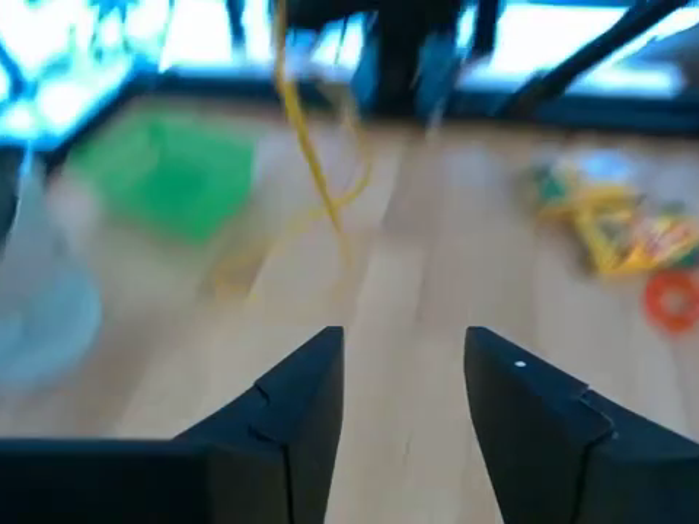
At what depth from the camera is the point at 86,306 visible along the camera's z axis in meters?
0.392

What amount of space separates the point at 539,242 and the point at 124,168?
42.3 centimetres

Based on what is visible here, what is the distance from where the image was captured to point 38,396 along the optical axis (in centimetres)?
34.7

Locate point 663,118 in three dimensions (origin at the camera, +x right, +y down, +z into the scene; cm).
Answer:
(35.3, -16.1, 51.9)

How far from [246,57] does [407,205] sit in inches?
15.37

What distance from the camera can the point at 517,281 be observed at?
39.2cm

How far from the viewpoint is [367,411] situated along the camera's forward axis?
1.055ft

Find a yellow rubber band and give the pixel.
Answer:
[310,149]

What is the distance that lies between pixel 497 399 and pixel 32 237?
1.009 ft

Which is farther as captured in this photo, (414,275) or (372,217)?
(372,217)

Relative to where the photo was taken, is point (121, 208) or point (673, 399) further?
point (121, 208)

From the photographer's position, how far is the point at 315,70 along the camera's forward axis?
2.116 ft

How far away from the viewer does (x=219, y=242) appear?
0.450 m

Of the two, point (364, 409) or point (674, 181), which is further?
point (674, 181)

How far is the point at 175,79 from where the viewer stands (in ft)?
2.167

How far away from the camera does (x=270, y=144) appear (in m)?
0.561

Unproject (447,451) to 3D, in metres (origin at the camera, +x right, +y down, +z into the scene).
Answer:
(0.063, 0.122, 0.299)

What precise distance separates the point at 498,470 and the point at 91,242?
1.546ft
